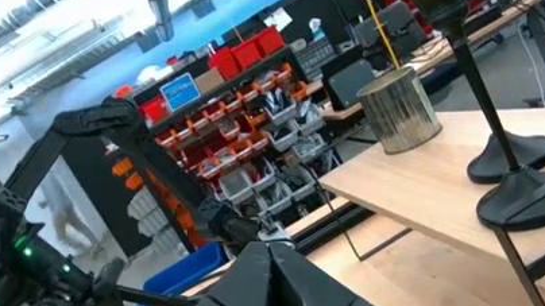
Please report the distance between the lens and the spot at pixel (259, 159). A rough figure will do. 247 cm
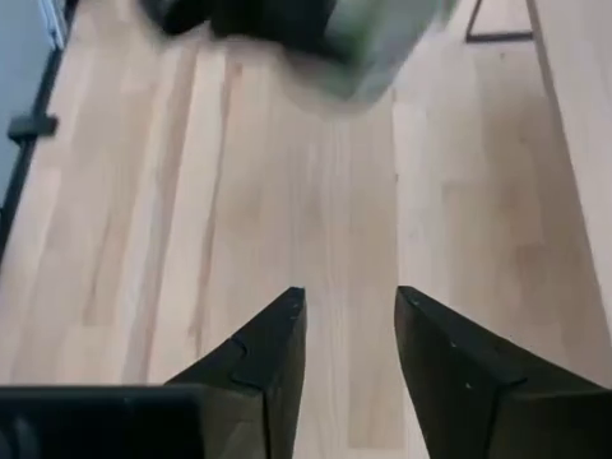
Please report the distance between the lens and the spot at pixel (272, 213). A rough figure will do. 43 cm
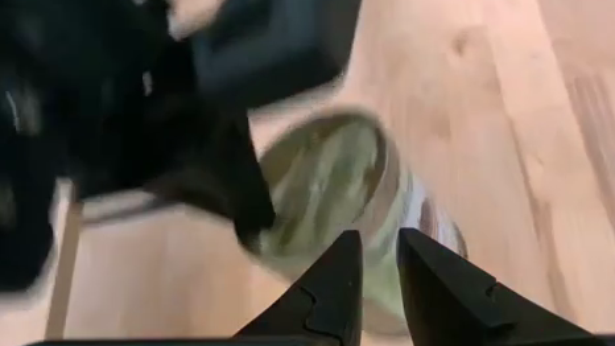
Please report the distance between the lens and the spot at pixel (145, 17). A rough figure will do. 13 cm
